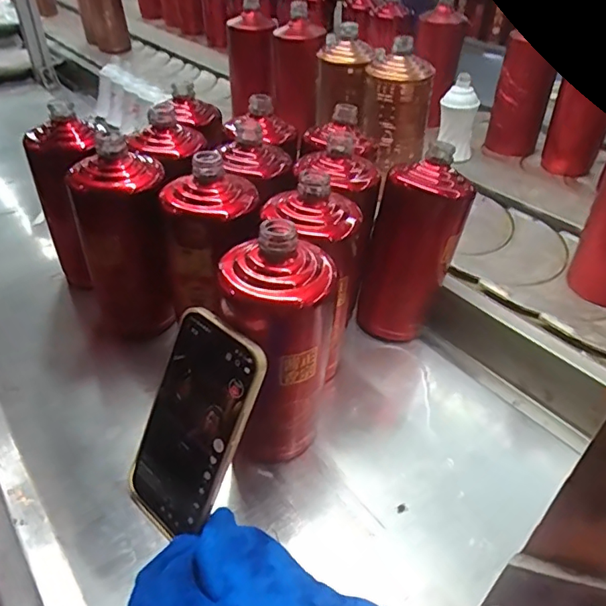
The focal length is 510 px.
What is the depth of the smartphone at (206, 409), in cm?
36.3
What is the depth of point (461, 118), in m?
0.73
